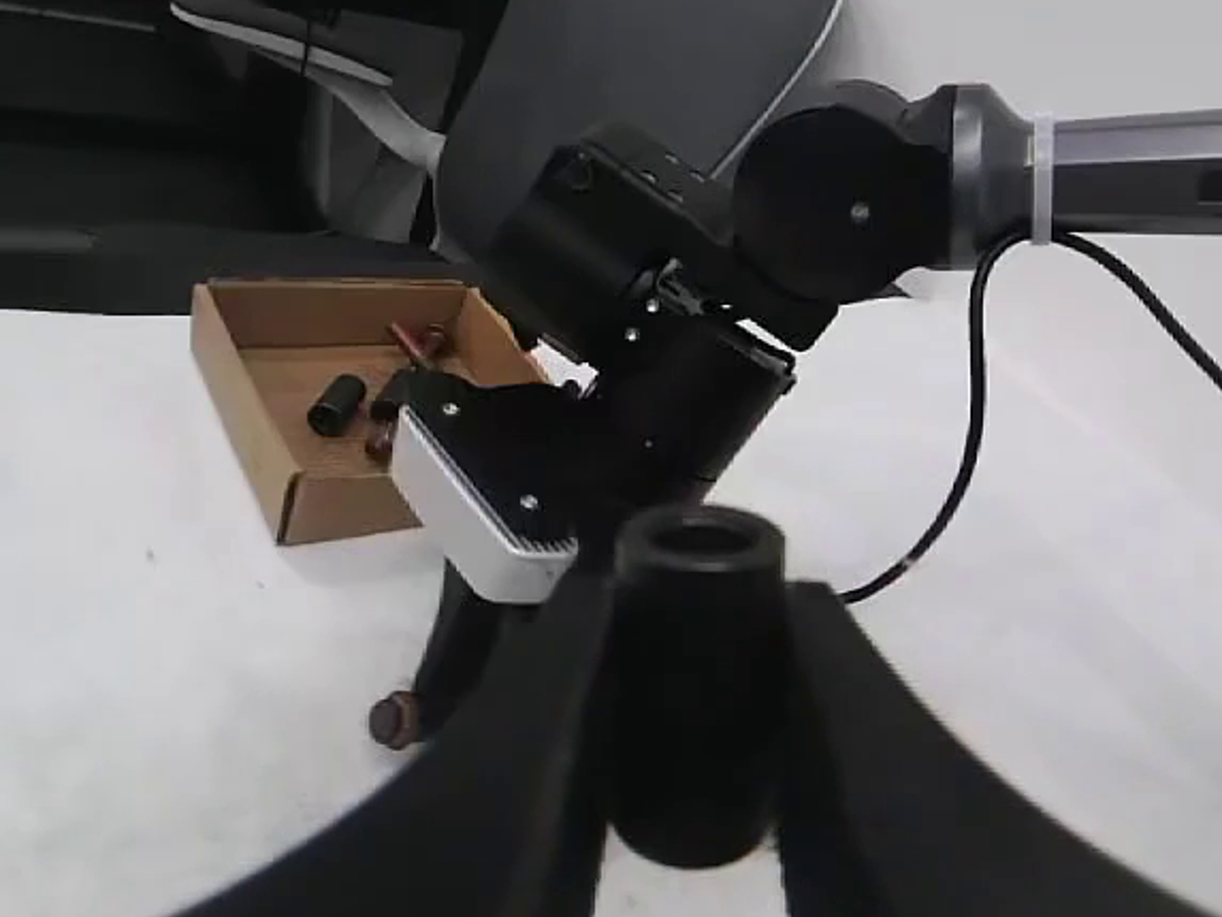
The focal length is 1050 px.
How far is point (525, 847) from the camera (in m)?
0.067
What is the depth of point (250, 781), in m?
0.360
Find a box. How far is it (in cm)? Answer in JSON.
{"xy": [352, 504], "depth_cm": 46.2}
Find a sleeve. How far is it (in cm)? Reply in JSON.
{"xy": [687, 760], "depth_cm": 10.4}
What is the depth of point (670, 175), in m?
0.346
